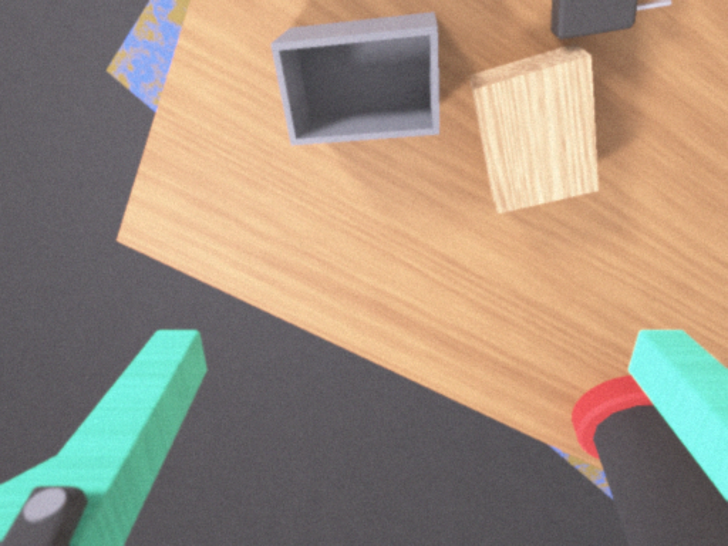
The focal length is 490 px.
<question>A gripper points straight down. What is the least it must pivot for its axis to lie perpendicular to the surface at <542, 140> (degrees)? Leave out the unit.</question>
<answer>0</answer>
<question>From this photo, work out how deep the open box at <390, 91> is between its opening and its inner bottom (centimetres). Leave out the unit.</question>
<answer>3.8</answer>
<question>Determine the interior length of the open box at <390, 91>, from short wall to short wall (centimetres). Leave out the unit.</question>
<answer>6.7</answer>
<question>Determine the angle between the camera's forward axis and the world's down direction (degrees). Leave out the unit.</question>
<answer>36</answer>
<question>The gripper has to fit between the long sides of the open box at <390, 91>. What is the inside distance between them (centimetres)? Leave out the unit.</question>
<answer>4.1</answer>
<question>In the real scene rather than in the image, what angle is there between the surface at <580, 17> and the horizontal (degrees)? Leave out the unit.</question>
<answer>0</answer>
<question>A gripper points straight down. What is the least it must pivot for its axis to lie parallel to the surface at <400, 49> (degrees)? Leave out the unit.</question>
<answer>90</answer>
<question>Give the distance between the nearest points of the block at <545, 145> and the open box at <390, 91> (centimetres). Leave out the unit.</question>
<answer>1.8</answer>
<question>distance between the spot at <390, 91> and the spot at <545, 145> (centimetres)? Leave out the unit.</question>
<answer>8.6</answer>
